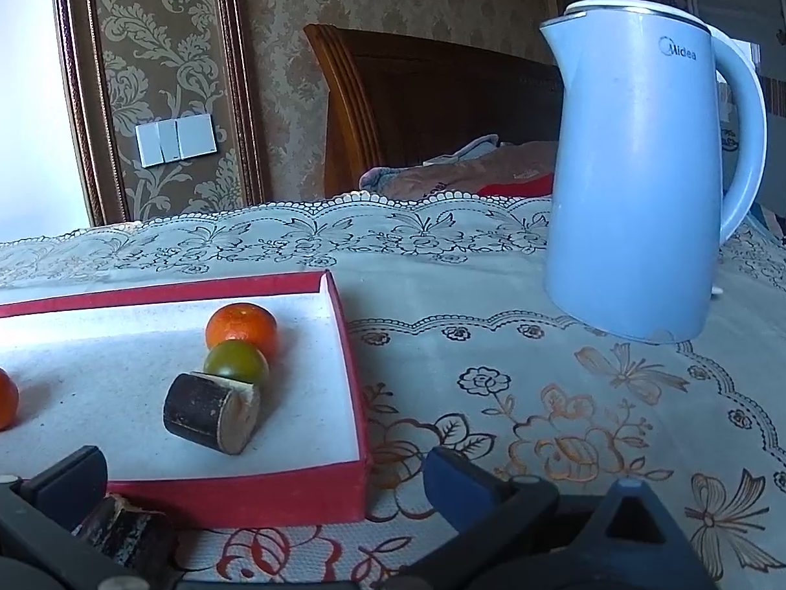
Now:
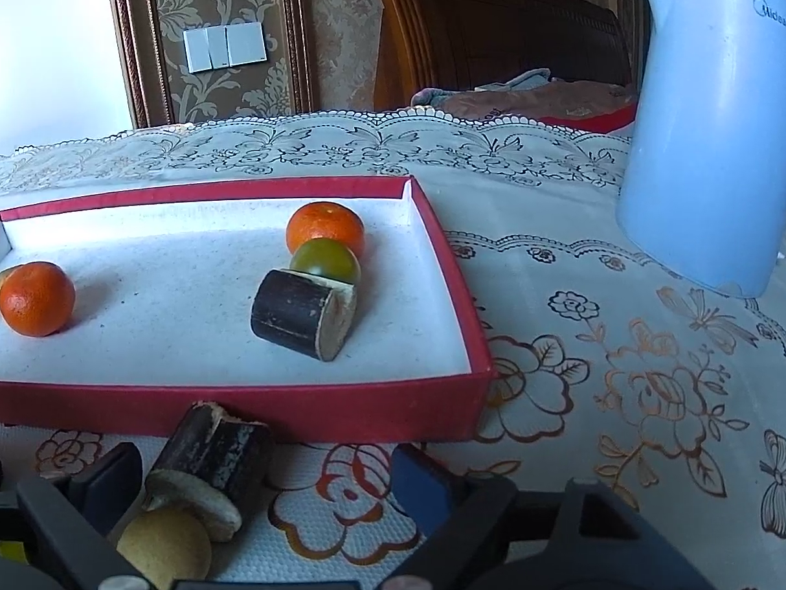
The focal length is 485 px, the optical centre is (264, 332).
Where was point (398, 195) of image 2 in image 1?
[316, 289]
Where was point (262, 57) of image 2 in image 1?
[212, 148]
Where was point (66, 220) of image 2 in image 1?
[16, 323]
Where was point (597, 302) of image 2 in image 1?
[509, 374]
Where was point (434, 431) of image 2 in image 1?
[325, 514]
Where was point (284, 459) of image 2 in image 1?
[190, 543]
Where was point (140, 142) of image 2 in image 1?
[92, 241]
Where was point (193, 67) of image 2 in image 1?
[145, 161]
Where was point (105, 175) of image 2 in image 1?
[57, 276]
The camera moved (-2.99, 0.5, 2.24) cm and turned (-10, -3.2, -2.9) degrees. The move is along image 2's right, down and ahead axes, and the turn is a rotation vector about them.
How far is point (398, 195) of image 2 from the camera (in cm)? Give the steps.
In image 1: (316, 289)
Lens distortion: too large to triangulate
Depth by eye ≈ 29.5 cm
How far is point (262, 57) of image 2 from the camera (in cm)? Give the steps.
In image 1: (212, 148)
Lens distortion: too large to triangulate
Depth by eye ≈ 89.9 cm
